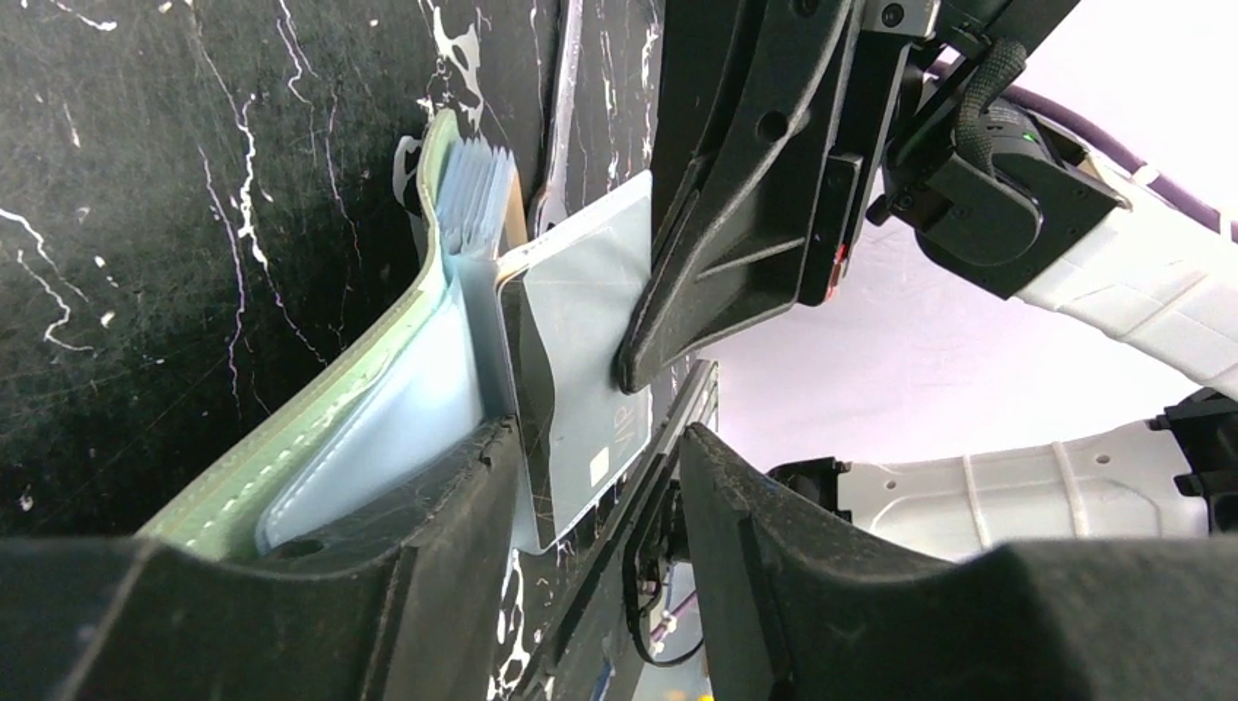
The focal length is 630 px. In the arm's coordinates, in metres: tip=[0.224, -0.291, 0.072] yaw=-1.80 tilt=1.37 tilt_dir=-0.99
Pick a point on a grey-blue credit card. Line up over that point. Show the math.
Grey-blue credit card: at (586, 322)
Where the gripper would land: (553, 428)
Gap right in the image ≈ 0.001 m
Gap up in the image ≈ 0.025 m
Image right, in the arm's axes = (cos(yaw), sin(yaw)) = (cos(-1.80), sin(-1.80)) = (-0.227, -0.974)
Image up, in the arm's axes = (-sin(yaw), cos(yaw)) = (0.974, -0.227)
Move = gap right × image right + gap up × image up = 0.001 × (-0.227, -0.974) + 0.025 × (0.974, -0.227) = (0.024, -0.007) m
New position = tip + move = (0.224, -0.291) + (0.024, -0.007) = (0.248, -0.298) m
Length of the move = √(0.024² + (-0.007)²) = 0.025 m
Lined up before moving (within 0.02 m)? 0.025 ≥ 0.02, so no
